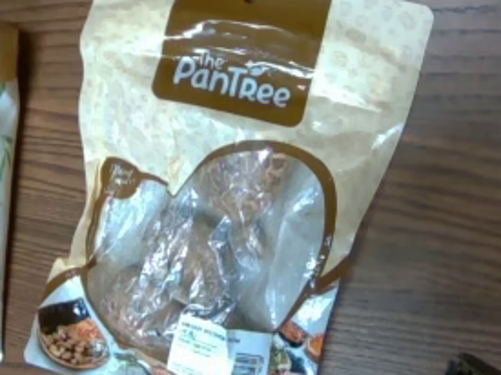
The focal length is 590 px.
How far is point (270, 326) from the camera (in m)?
0.294
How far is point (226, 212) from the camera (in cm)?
28.3
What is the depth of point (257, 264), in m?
0.290
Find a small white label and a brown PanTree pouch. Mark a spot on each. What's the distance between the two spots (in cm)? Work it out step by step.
Small white label: at (219, 359), depth ≈ 29.2 cm
Brown PanTree pouch: at (252, 68), depth ≈ 26.6 cm
Gap in the image plane ≈ 14.0 cm
Depth gap = 29.2 − 26.6 = 2.6 cm
Straight-line distance = √(gap in the image plane² + depth gap²) = √(14.0² + 2.6²) = 14.2 cm
